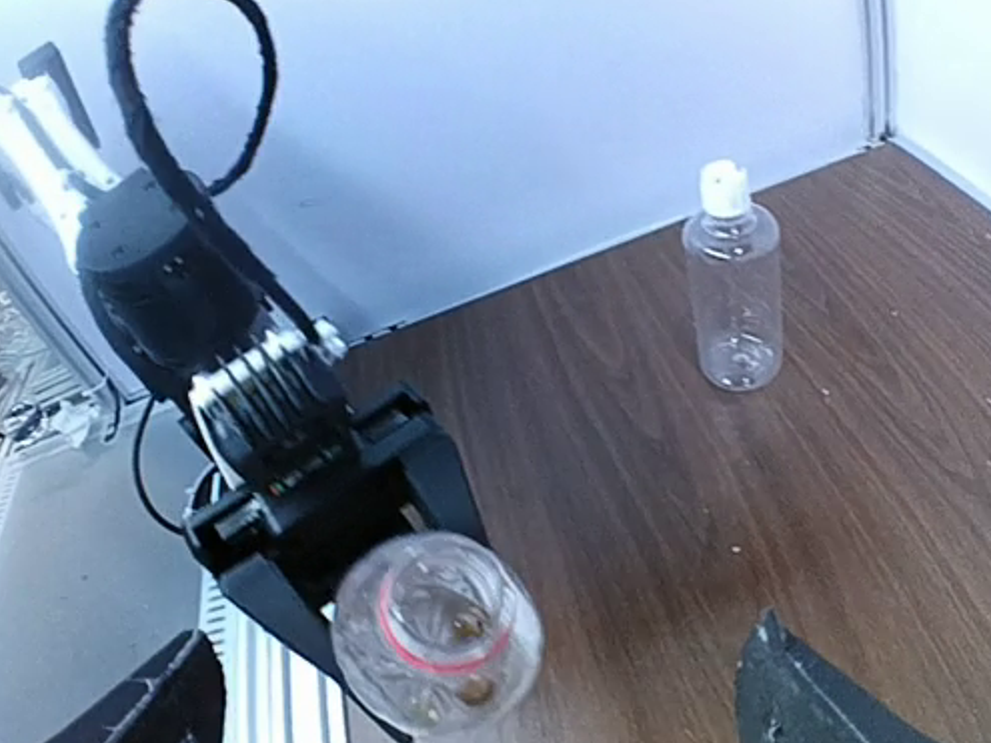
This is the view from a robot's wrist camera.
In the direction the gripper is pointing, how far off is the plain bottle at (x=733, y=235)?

It's 13.7 inches.

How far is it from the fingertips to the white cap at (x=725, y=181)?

roughly 15.1 inches

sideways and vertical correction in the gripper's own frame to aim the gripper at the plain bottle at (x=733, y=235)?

Go 6.7 inches to the right and 1.4 inches down.

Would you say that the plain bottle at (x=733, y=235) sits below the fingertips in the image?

No.

